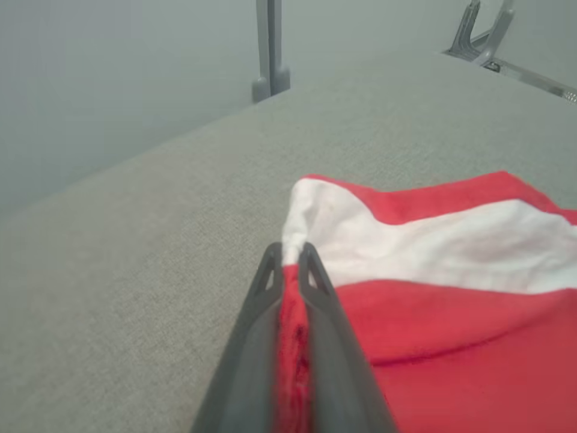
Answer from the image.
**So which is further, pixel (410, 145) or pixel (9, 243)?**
pixel (410, 145)

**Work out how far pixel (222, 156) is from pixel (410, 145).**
17.3cm

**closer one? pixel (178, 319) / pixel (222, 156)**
pixel (178, 319)

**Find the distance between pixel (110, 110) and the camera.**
49.3cm

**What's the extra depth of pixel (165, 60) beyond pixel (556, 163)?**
24.4cm

